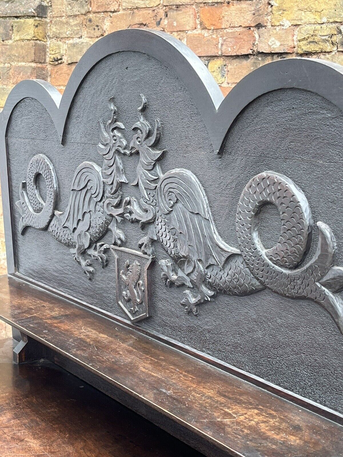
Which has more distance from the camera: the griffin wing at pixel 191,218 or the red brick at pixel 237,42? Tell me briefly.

The red brick is further away.

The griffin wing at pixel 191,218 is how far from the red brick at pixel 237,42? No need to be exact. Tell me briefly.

Best guess: 3ft.

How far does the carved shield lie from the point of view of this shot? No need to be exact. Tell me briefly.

Roughly 5ft.

